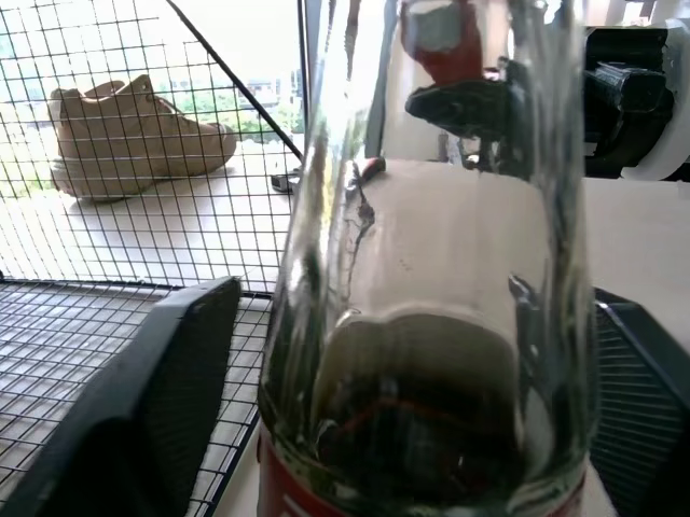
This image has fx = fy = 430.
Q1. Give me the depth of pixel 220,289. [cm] Roughly is fine. Spell it out.
A1. nine centimetres

Q2. Give me the depth of pixel 70,232. [cm] Roughly is fine. Spell it out.
A2. forty centimetres

Q3. Give me the depth of pixel 65,127. [cm] Roughly is fine. Spell it out.
A3. forty-four centimetres

Q4. Give me the depth of pixel 69,291. [cm] Roughly is fine. Spell it out.
A4. thirty centimetres

Q5. Give me the depth of pixel 149,284. [cm] Roughly is fine. Spell it out.
A5. thirty-one centimetres

